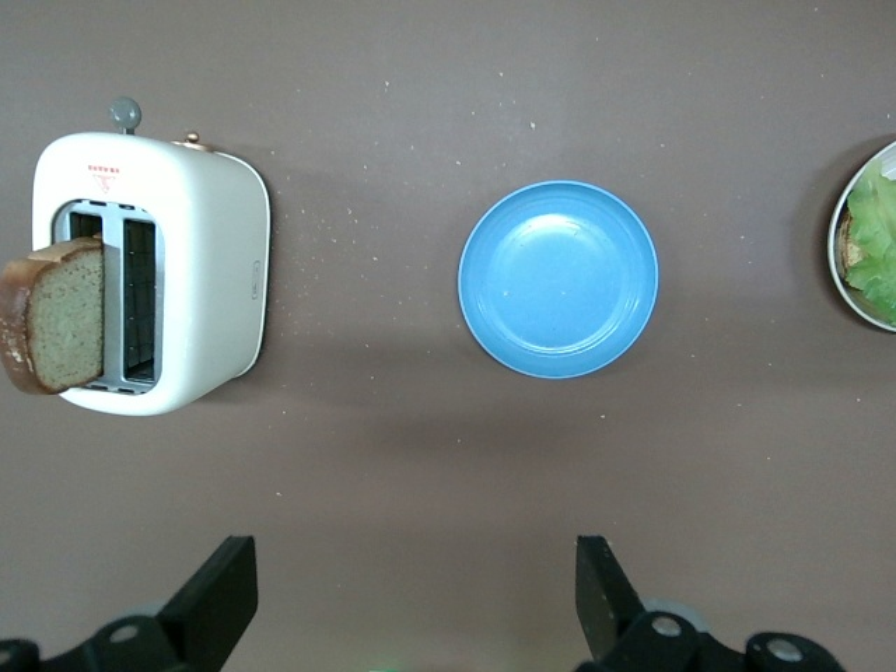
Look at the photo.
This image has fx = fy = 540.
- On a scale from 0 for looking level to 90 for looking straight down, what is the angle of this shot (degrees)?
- 78°
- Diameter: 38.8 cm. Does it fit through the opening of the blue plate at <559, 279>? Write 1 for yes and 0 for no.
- 0
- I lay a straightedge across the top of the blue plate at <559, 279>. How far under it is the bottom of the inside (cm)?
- 1.5 cm
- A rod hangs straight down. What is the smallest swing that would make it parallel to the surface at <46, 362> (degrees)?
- 2°
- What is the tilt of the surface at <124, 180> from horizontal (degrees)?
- 4°
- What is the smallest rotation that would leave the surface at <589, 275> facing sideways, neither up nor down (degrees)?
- 88°
